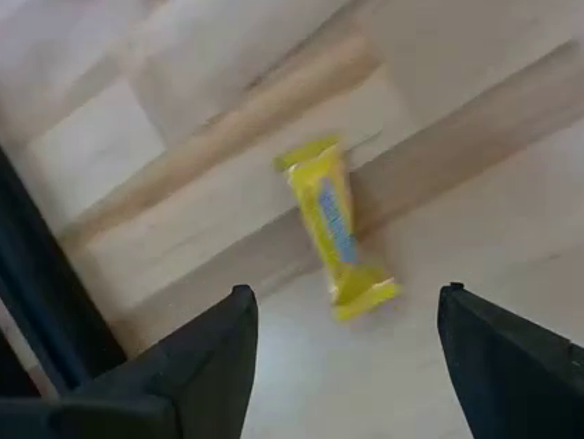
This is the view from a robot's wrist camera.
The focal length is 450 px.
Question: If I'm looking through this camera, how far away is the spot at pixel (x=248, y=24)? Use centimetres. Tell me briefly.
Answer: Roughly 15.7 centimeters.

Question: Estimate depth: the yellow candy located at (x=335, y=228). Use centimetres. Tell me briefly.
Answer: The depth is 15.0 centimeters.

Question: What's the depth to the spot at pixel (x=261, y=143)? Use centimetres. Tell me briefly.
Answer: Close to 16.3 centimeters.

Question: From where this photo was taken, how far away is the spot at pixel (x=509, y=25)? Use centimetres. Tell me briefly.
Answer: The depth is 13.4 centimeters.

